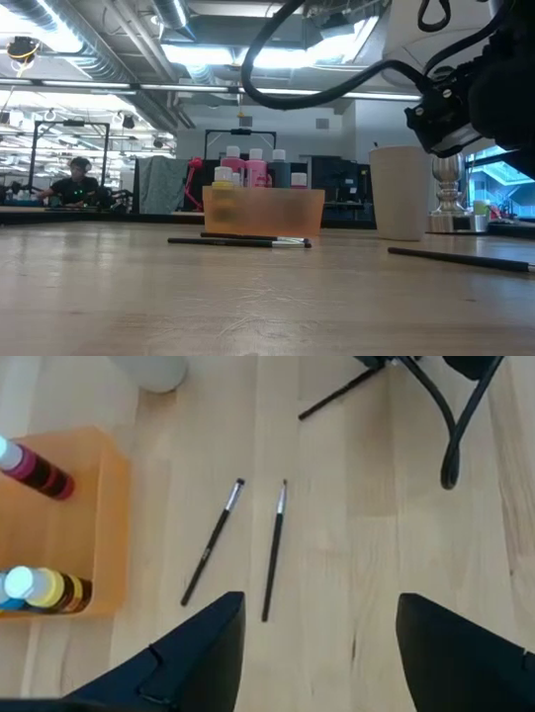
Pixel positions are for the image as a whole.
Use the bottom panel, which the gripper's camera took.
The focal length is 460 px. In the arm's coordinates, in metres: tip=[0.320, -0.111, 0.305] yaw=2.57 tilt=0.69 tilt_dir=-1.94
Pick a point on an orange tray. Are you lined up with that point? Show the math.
Orange tray: at (106, 516)
Going straight down, the gripper lands at: (348, 665)
Offset right in the picture ≈ -0.219 m
Offset up in the picture ≈ 0.135 m
Picture right, in the arm's axes = (cos(yaw), sin(yaw)) = (cos(2.57), sin(2.57)) = (-0.841, 0.541)
Picture up, in the arm's axes = (-sin(yaw), cos(yaw)) = (-0.541, -0.841)
Move = offset right × picture right + offset up × picture up = -0.219 × (-0.841, 0.541) + 0.135 × (-0.541, -0.841) = (0.111, -0.232) m
New position = tip + move = (0.320, -0.111) + (0.111, -0.232) = (0.431, -0.343) m
Distance to move = √(0.111² + (-0.232)²) = 0.257 m
Lined up (within 0.02 m)? 0.257 ≥ 0.02, so no
